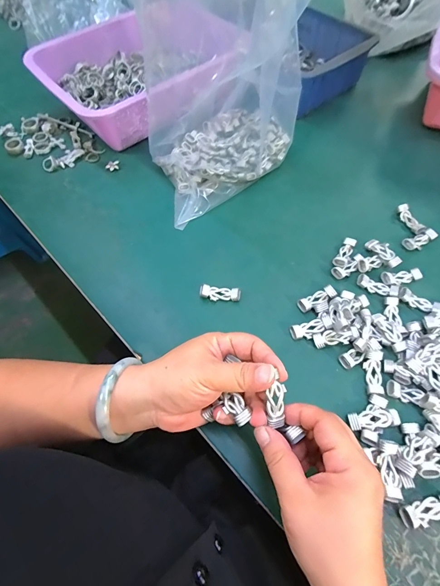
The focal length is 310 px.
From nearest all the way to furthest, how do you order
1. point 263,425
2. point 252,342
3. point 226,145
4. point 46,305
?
point 263,425, point 252,342, point 226,145, point 46,305

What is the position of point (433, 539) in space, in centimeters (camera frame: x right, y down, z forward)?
(16.9, 19.6, 24.4)

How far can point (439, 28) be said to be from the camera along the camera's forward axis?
0.450 m

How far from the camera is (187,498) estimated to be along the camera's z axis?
280 millimetres

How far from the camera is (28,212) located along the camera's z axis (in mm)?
408

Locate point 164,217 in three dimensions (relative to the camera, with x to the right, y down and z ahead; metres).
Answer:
(-0.073, -0.100, 0.406)

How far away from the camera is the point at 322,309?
333 mm

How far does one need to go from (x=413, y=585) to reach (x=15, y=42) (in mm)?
981

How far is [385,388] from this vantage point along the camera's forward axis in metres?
0.293

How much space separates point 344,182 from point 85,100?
1.331 ft

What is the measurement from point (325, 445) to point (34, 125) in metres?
0.587

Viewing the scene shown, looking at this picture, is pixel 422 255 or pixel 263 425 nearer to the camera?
pixel 263 425

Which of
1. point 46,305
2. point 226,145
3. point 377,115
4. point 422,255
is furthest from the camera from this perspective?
point 46,305

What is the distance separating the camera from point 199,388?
0.745ft

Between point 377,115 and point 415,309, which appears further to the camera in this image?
point 377,115

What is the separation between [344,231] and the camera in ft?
1.289

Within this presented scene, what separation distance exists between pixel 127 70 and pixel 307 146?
321 millimetres

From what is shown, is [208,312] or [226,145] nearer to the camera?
[208,312]

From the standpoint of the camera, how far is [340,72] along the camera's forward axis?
1.606ft

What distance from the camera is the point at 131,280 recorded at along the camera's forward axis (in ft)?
1.197

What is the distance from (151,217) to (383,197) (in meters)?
0.320

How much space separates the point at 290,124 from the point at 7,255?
43.33 inches

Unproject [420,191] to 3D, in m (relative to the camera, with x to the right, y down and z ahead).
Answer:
(0.281, -0.143, 0.432)
